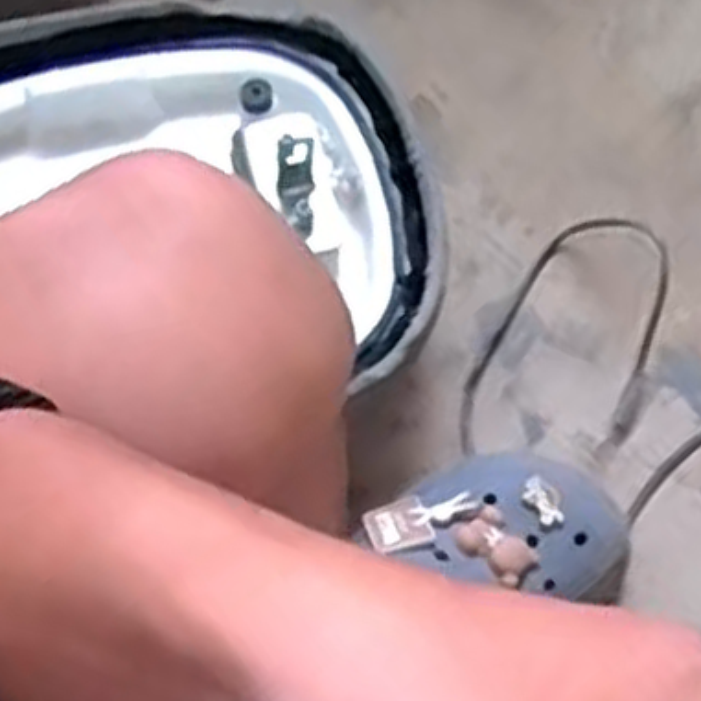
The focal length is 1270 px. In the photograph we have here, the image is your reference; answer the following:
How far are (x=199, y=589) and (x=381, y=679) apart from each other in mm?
34

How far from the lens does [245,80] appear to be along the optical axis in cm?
76.0

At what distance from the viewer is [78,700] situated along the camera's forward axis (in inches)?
9.35

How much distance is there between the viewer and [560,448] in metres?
0.750

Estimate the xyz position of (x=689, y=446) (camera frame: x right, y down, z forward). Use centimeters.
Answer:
(19.9, 5.7, 74.9)

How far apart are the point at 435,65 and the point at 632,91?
5.10 inches

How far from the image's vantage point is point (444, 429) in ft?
2.475

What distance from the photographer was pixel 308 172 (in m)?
0.708

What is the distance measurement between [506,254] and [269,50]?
19.1cm

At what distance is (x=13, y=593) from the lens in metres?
0.221

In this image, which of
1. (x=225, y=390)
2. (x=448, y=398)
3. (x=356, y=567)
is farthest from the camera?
(x=448, y=398)

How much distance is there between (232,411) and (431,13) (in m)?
0.629

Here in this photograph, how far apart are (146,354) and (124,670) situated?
8.8cm

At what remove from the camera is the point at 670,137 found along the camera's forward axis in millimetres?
831

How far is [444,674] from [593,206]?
639 millimetres

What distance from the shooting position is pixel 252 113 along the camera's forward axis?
74.8 centimetres

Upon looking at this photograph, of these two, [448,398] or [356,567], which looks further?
[448,398]

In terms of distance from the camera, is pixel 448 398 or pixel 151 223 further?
pixel 448 398

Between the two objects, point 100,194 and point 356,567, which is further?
point 100,194

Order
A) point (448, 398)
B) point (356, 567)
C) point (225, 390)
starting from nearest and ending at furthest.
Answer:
point (356, 567) < point (225, 390) < point (448, 398)

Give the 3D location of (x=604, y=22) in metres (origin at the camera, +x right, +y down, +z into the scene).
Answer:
(0.170, -0.219, 0.870)

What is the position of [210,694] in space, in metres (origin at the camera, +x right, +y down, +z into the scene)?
(-0.024, 0.059, 0.212)

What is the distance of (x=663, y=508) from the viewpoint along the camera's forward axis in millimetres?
734
